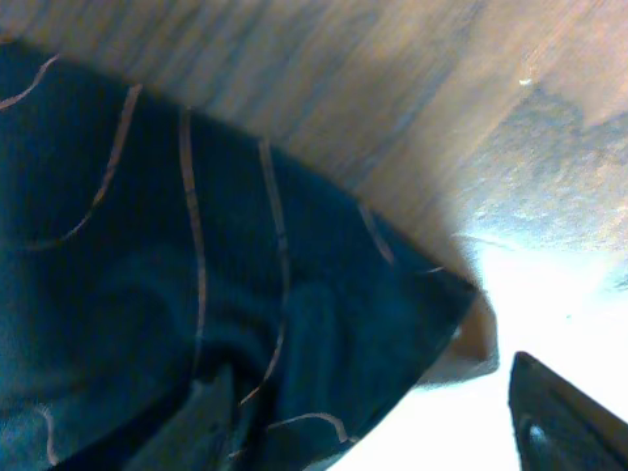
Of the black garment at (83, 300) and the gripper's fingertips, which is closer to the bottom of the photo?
the gripper's fingertips

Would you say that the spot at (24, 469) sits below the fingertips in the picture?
yes

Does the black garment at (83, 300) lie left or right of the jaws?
left

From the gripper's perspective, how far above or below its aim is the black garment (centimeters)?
up 2.1

